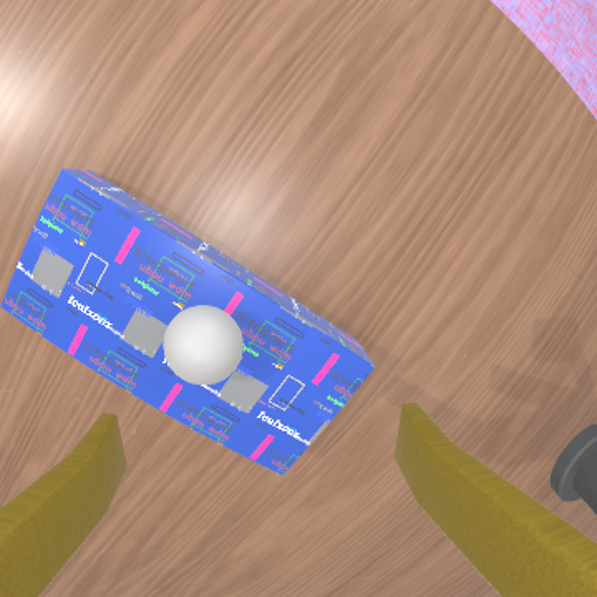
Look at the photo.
The gripper-frame vertical offset from the gripper line to the box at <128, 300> comes out to 9 millimetres up.
I need to move sideways to line up with the surface at <337, 317>, and the move is 54 millimetres to the right.
For the fingertips to be even with the ball, the arm must advance 78 millimetres.
In the gripper's forward direction, the gap from the tips to the box measures 116 millimetres.
The forward offset of the surface at <219, 352> from the gripper's fingertips along the gripper's axis is 79 millimetres.
